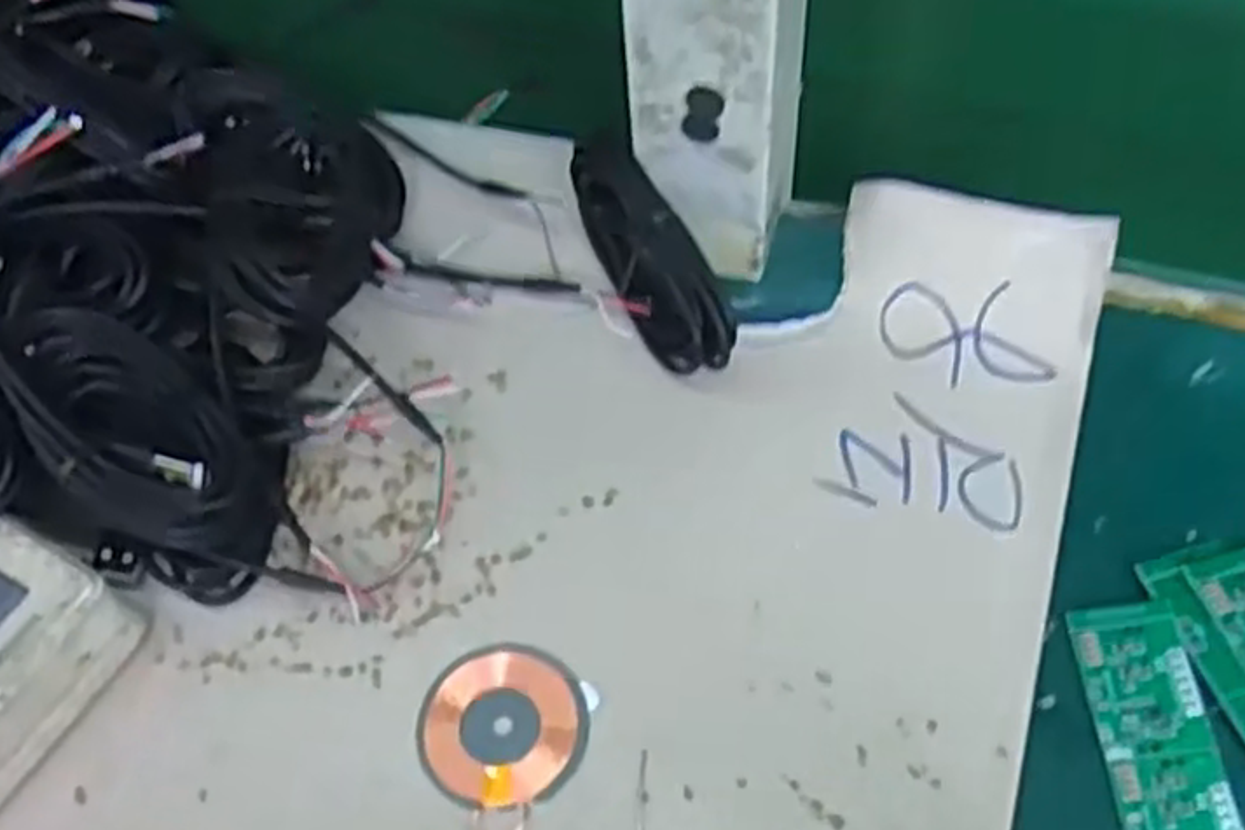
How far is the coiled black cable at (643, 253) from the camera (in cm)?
33.3
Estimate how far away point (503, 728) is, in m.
0.287
